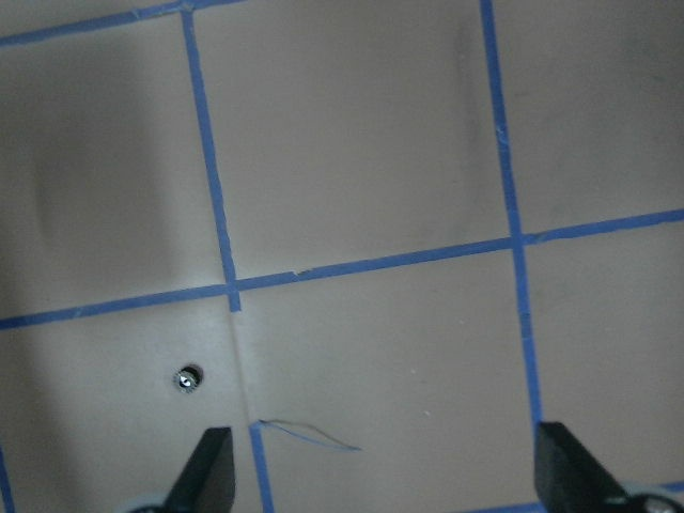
Query: Point (275, 66) closer than 26 cm to the lens? Yes or no?
Result: no
Query: Depth reading at point (323, 212) (cm)?
Result: about 42.4 cm
Query: I need to know: is point (627, 179) over 60 cm from the camera? Yes or no?
Result: no
